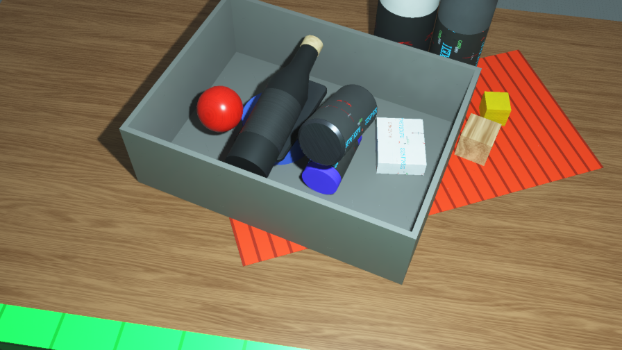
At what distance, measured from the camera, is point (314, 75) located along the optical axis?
102.4cm

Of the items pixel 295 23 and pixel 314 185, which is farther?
pixel 295 23

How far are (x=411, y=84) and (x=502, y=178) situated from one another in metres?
0.195

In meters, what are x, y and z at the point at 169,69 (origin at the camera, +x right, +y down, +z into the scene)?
(-0.196, -0.147, 0.871)

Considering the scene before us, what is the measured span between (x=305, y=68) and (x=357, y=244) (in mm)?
266

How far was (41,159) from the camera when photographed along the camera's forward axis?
3.042 feet

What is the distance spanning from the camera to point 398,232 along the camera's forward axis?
72.7 centimetres

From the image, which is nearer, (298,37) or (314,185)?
(314,185)

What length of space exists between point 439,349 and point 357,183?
0.260 m

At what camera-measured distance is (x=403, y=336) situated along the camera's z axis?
0.780 metres

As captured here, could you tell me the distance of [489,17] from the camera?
86.5 centimetres

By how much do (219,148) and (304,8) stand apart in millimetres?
346

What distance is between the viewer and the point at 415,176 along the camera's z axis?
917 millimetres

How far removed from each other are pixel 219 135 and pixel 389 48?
0.934ft

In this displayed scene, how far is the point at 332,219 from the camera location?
76.4 centimetres

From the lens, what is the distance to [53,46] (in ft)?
3.491

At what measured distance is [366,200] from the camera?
891 mm

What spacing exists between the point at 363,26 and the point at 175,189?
45.8cm

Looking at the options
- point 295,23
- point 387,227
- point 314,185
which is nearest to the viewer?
point 387,227

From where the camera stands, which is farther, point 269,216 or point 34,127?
point 34,127

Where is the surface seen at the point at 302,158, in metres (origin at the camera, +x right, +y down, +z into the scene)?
(-0.013, -0.024, 0.932)

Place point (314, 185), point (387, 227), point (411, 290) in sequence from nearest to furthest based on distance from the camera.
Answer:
point (387, 227), point (411, 290), point (314, 185)

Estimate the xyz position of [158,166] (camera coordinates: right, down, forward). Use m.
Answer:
(-0.204, -0.012, 0.843)
